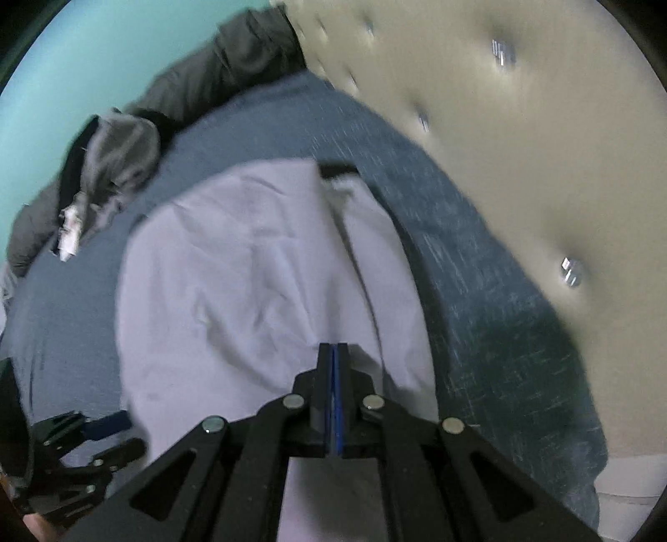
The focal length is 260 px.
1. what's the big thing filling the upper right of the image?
It's a cream padded panel with shiny buttons, likely a headboard.
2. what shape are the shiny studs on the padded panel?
They look small and roundish, like faceted buttons.
3. What depth would a depth sensor at the camera report for pixel <383, 444>?
Close to 6.3 cm.
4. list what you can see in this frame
A light-coloured garment on a blue-grey sheet, a bunched grey and black cloth, a dark rolled fabric, a cream buttoned panel, a pale teal surface and black gripper parts.
5. Please report the distance between the lens and the garment at <249, 271>.
It's about 17.0 cm away.
